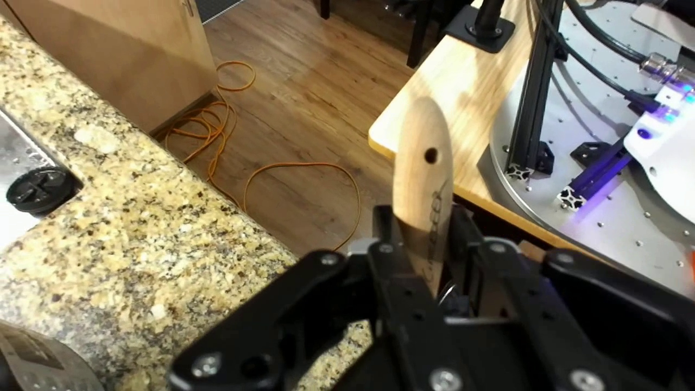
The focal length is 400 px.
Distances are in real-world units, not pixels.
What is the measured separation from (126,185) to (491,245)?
0.463 meters

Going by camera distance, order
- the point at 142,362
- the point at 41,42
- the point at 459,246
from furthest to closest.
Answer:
the point at 41,42 → the point at 142,362 → the point at 459,246

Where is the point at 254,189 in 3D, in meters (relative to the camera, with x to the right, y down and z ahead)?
(-0.353, -0.026, 1.470)

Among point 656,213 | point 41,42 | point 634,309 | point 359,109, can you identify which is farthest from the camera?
point 359,109

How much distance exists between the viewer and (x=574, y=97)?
51.2 cm

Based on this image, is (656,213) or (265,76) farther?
(265,76)

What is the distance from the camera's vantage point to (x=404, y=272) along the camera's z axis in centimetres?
11.1

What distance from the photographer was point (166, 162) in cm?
49.1

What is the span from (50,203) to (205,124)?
41.43 inches

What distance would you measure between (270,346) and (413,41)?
190.9 centimetres

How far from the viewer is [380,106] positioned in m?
1.705

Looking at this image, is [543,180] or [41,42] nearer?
[543,180]

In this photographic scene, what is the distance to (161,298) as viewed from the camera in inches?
15.94

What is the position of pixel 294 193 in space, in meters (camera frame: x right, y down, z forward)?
(-0.206, -0.010, 1.469)

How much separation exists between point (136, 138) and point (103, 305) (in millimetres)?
215

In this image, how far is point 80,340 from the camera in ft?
1.253

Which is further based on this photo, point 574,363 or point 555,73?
point 555,73

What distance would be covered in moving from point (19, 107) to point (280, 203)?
94.5 centimetres

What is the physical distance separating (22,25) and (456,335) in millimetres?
1264

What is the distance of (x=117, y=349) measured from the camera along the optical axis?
37.9 cm

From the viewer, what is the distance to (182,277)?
41.7 centimetres

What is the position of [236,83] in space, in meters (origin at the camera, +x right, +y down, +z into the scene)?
(-0.496, -0.493, 1.739)

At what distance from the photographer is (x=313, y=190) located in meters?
1.477
